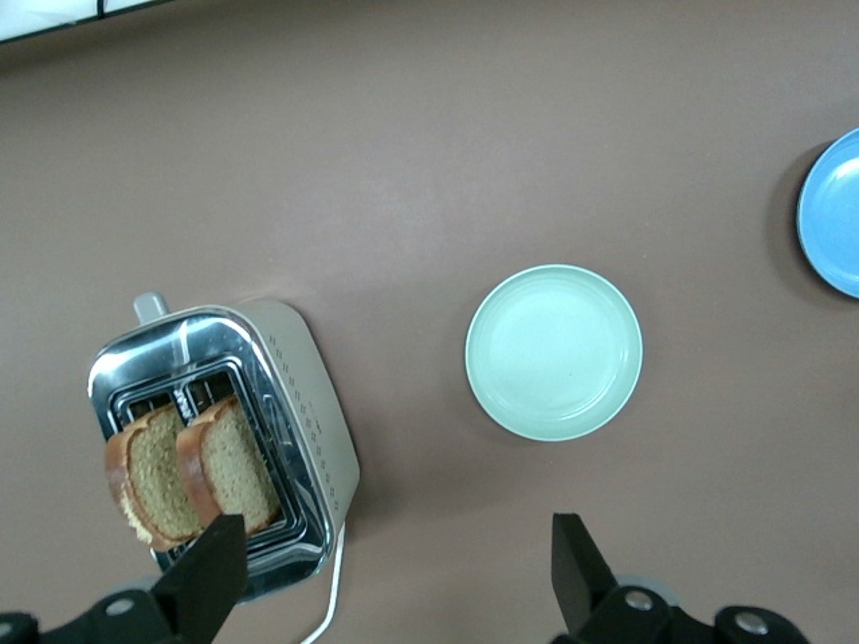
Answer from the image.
In the camera on the hand, the toaster at pixel (189, 358) is how much up or down from the gripper center line (centimeters)? Just the number. Use signs: + is down.
-1.5
Should the TCP slide left or right to align with the toaster at pixel (189, 358)?
left
What's the horizontal offset of the bread slice at pixel (141, 468) from the tool tip in this view (centimeters)? Just the number. Positive means right.
-21.2
